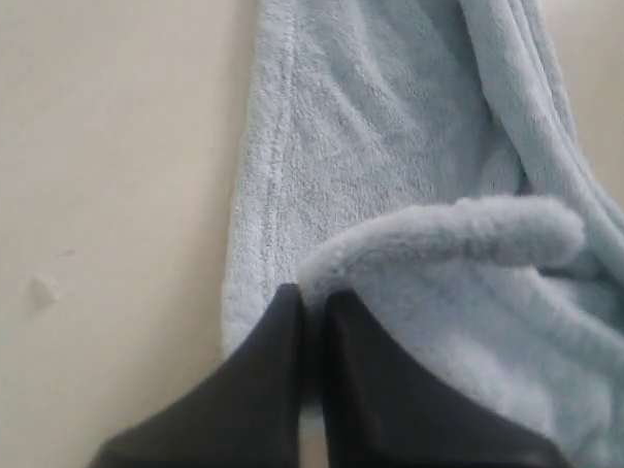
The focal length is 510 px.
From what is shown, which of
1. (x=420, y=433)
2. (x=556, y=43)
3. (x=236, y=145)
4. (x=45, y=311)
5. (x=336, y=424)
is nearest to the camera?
(x=420, y=433)

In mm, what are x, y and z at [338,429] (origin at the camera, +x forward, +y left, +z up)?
(89, -5, -33)

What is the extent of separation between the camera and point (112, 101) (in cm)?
24.8

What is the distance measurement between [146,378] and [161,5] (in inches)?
7.56

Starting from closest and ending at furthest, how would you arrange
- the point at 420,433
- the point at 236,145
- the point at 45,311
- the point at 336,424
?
the point at 420,433
the point at 336,424
the point at 45,311
the point at 236,145

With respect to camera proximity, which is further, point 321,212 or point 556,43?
point 556,43

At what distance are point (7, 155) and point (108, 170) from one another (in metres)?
0.042

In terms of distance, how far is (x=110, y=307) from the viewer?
225 mm

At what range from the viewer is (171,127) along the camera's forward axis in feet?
0.836

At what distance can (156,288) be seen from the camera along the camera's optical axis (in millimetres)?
233

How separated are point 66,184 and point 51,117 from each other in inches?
1.33

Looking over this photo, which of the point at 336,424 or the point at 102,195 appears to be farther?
the point at 102,195

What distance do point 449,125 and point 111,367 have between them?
0.221 metres

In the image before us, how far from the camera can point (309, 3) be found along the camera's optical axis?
0.974 ft

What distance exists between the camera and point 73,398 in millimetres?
212

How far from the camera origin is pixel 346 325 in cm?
9.4

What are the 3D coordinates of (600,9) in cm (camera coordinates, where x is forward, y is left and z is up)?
(41.1, -23.7, 18.4)

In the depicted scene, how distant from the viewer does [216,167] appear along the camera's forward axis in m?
0.257

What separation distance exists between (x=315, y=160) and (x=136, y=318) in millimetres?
119

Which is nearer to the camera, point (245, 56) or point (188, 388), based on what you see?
point (188, 388)

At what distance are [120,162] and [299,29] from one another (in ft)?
0.424

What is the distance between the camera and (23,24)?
9.57 inches

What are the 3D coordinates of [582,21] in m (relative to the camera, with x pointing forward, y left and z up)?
(0.398, -0.214, 0.169)
